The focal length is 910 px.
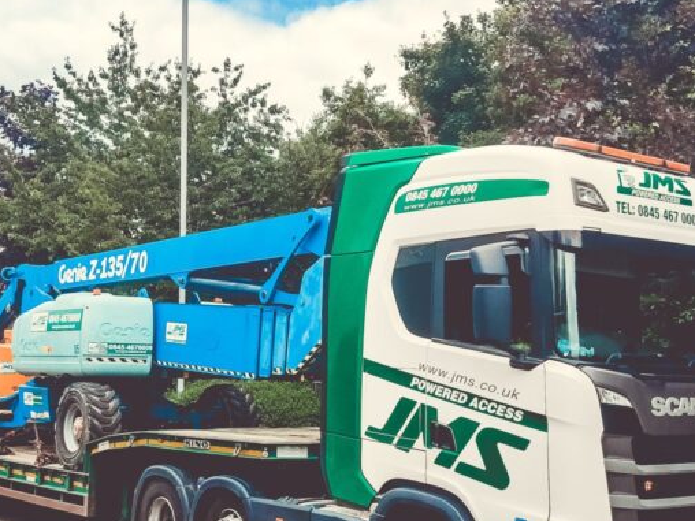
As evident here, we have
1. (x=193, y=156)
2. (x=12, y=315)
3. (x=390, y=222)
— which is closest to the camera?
(x=390, y=222)

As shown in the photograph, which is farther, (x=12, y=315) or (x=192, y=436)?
(x=12, y=315)

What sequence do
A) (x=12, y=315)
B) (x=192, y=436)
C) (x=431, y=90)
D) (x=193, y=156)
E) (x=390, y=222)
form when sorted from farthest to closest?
1. (x=431, y=90)
2. (x=193, y=156)
3. (x=12, y=315)
4. (x=192, y=436)
5. (x=390, y=222)

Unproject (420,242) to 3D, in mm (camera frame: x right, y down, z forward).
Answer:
(551, -129, 6908)

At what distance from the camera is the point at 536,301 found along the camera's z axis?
19.5 feet

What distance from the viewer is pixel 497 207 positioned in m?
6.42

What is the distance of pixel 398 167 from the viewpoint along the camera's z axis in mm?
7337

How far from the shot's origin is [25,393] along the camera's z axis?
1236 cm

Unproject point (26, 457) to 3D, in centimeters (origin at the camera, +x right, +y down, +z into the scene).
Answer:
(-420, 258, 1162)

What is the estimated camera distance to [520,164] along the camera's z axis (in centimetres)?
638

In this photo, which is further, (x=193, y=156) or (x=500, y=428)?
(x=193, y=156)

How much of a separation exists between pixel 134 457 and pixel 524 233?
5505mm

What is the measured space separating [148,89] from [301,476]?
18.3 meters

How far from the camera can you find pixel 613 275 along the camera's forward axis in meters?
6.25

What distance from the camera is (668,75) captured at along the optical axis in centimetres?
1310

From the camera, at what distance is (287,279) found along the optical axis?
918 cm

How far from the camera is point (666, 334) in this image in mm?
6446

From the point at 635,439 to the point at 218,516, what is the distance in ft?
14.0

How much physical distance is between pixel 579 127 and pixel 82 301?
6.68m

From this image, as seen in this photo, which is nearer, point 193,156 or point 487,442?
point 487,442

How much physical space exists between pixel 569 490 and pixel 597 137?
24.3 feet

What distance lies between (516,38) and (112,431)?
30.8 feet

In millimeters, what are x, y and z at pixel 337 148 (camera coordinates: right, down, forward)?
(-301, -3115, 25619)
